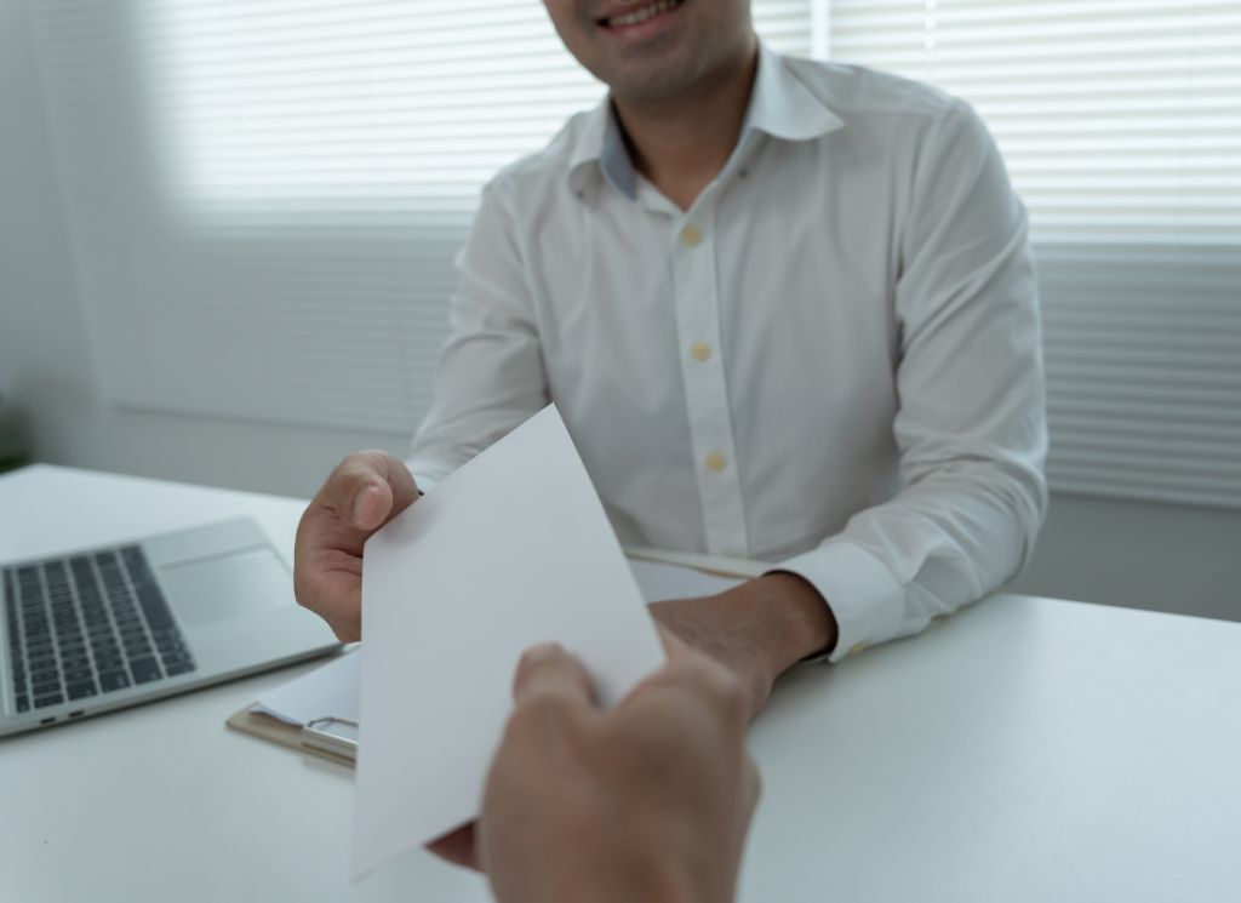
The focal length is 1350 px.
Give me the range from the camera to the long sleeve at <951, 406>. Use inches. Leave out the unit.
43.1
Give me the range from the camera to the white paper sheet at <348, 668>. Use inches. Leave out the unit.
34.7
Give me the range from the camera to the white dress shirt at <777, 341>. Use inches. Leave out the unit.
48.0
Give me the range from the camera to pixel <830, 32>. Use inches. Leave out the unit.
66.0
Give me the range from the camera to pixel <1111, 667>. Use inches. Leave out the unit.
33.0
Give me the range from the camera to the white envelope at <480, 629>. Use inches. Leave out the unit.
23.9
